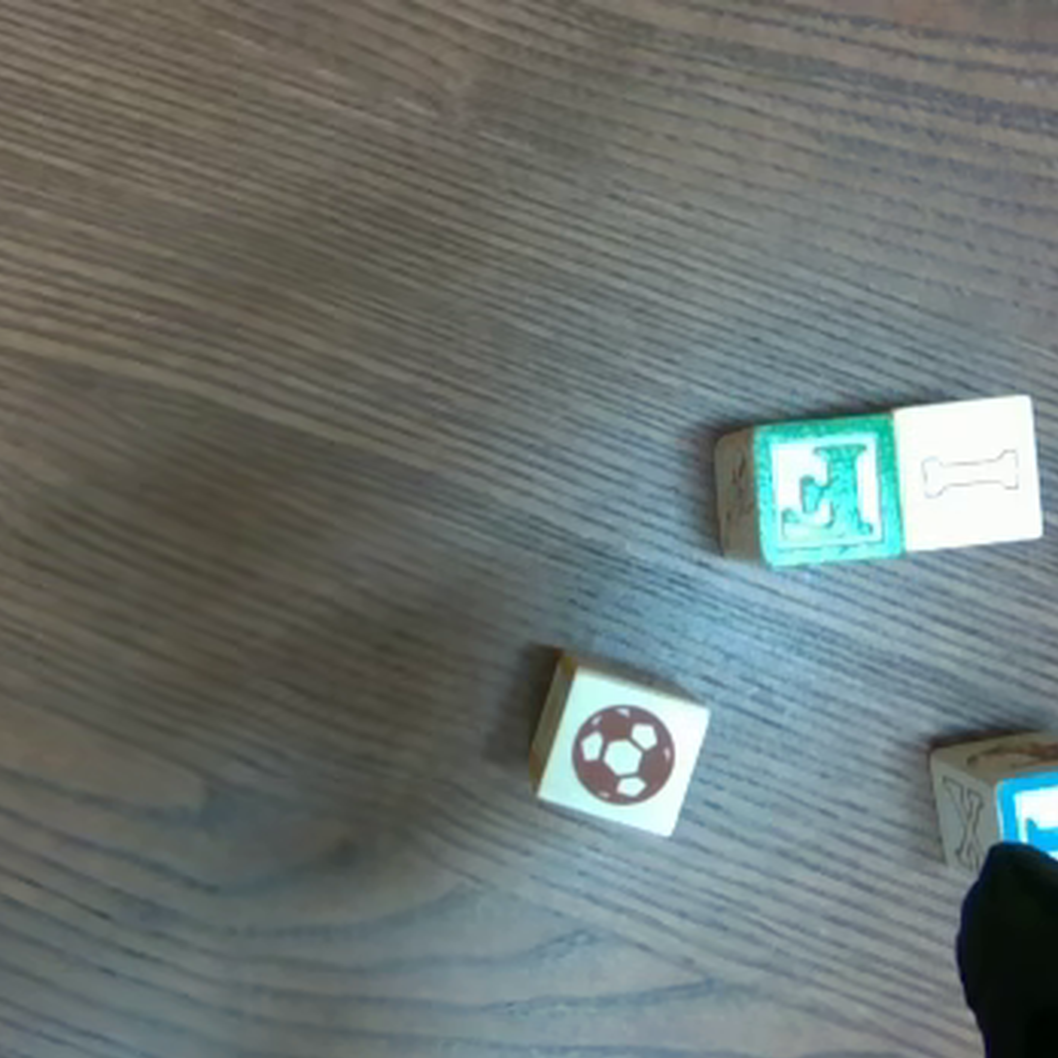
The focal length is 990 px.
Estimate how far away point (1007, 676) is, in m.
0.24
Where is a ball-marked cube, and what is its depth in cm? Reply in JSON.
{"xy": [618, 743], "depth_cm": 21.1}
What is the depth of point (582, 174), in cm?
23.9
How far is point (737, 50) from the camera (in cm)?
23.8
